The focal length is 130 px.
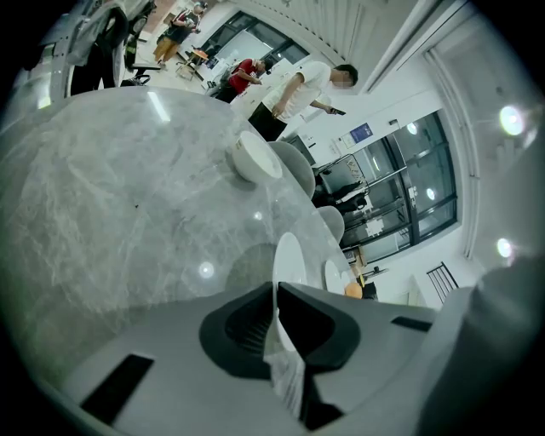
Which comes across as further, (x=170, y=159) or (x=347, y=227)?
(x=347, y=227)

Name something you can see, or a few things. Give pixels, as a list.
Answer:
- white bowl (255, 157)

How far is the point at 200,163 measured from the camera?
0.494ft

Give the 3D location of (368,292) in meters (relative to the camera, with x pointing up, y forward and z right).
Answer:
(-2.132, 2.854, 2.769)

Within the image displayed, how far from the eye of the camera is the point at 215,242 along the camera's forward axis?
0.126m

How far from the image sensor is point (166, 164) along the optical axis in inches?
4.34

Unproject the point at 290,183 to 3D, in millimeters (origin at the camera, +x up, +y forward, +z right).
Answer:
(116, 413, 62)

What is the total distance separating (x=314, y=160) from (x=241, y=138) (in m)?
2.843

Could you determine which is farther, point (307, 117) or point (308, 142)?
point (308, 142)

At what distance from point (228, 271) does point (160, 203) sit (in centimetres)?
9.3

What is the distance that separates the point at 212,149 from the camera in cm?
18.0

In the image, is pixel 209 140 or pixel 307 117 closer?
pixel 209 140

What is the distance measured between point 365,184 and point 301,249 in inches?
128.19

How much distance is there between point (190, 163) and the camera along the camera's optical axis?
137 millimetres

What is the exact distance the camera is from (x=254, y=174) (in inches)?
7.54

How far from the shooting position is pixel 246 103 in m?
2.085

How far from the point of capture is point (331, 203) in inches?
69.22

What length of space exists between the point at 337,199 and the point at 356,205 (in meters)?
1.158
